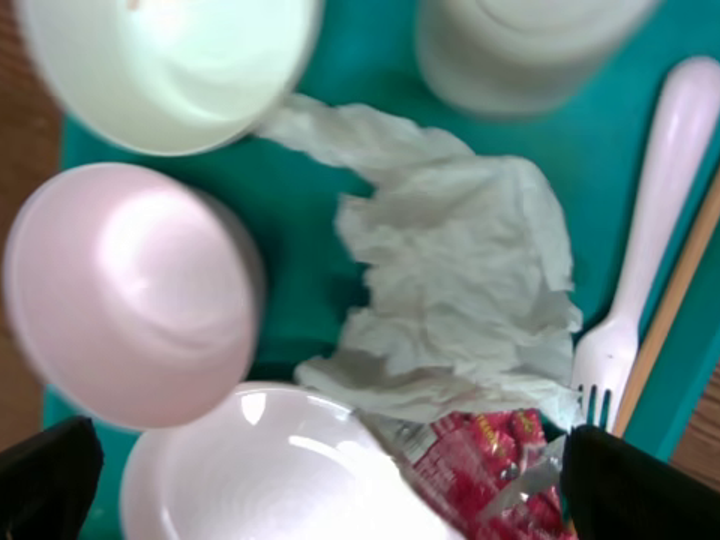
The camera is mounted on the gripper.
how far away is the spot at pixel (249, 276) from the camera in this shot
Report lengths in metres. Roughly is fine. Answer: About 0.19 m.
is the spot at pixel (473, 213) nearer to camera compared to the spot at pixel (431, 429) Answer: Yes.
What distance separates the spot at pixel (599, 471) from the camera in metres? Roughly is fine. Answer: About 0.09 m.
